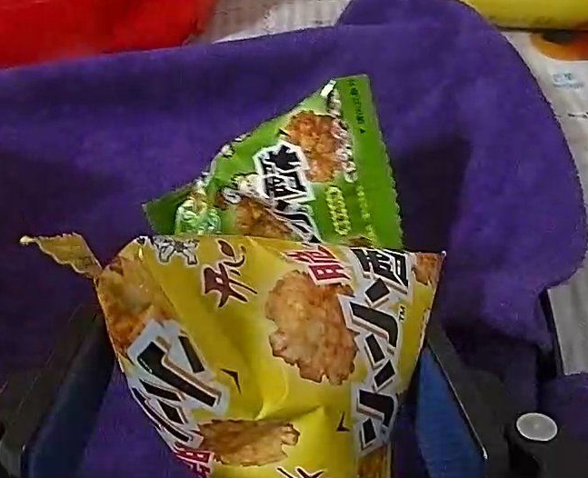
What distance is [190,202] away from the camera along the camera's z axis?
0.169 metres

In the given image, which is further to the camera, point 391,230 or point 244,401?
point 391,230

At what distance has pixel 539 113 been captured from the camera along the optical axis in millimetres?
166

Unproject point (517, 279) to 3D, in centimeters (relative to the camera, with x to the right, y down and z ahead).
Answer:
(5.6, 1.1, 13.3)

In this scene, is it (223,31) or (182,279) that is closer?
(182,279)

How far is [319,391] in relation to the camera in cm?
8.8

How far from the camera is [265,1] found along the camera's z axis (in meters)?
0.313

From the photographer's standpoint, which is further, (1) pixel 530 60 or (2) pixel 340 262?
(1) pixel 530 60

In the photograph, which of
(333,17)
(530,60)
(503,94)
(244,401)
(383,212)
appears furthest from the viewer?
(333,17)

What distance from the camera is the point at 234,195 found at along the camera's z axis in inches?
6.23

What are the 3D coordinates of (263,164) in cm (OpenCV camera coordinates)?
(-0.8, -2.0, 15.2)

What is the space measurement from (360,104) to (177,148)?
0.362 ft

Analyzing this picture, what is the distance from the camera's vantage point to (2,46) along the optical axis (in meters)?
0.267

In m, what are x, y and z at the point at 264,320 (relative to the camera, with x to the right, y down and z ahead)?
(-0.005, 0.013, 0.088)

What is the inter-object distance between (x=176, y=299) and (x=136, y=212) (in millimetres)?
131

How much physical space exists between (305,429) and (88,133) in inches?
7.55

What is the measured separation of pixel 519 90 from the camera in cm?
17.3

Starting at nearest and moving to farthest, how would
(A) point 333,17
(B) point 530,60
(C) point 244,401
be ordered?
1. (C) point 244,401
2. (B) point 530,60
3. (A) point 333,17

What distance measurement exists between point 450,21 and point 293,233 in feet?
0.367

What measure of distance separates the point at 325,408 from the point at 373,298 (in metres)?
0.021

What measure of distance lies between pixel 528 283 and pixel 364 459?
0.211 ft

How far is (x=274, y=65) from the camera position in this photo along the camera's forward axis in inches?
8.72

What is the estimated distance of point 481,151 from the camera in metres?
0.173
